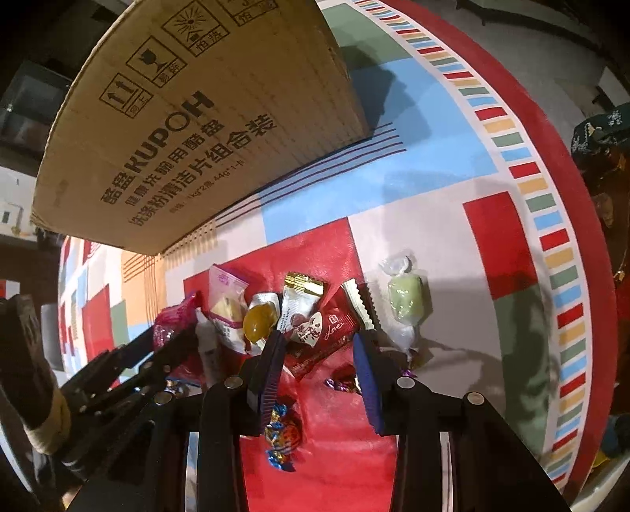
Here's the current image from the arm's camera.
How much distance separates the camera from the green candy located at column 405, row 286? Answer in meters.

~0.123 meters

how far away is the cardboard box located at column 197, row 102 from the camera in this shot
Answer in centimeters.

~8.2 centimeters

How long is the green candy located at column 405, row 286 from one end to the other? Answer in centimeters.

~2.8 centimeters

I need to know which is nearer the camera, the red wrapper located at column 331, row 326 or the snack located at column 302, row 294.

the red wrapper

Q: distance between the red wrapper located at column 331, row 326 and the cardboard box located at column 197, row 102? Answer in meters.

~0.128 meters

